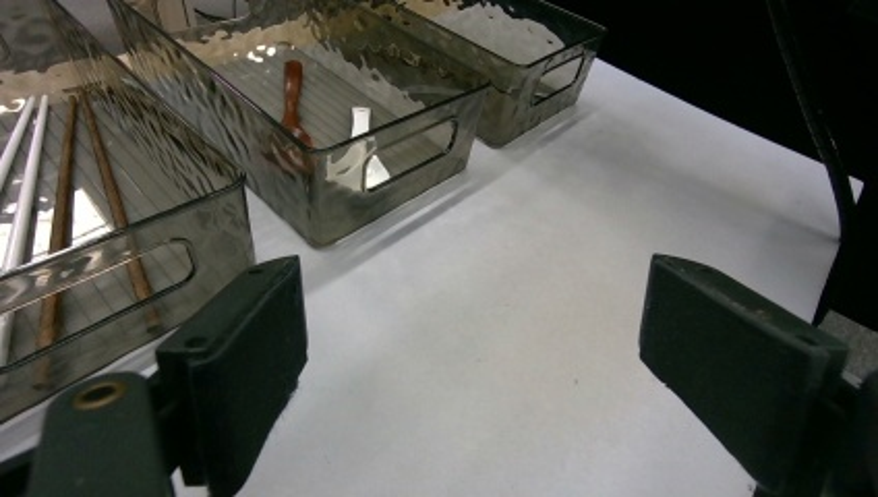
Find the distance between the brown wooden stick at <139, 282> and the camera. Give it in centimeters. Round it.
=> 24 centimetres
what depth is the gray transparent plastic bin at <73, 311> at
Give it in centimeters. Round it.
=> 22 centimetres
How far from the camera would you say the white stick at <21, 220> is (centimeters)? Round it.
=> 26 centimetres
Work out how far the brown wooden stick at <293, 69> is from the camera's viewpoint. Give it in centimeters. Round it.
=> 41 centimetres
